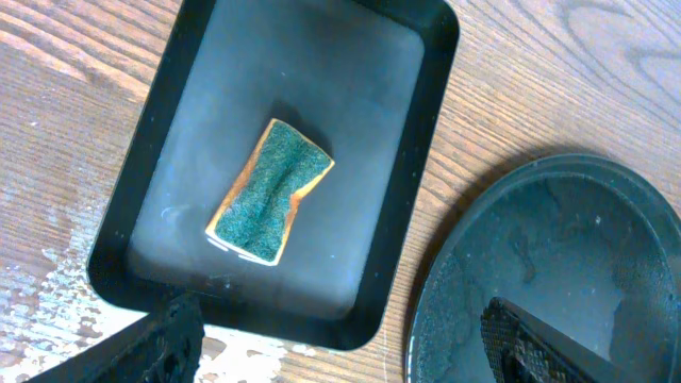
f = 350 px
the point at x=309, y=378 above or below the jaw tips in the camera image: below
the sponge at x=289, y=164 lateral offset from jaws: 37 mm to the left
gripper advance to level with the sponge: 151 mm
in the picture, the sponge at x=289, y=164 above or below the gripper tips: above
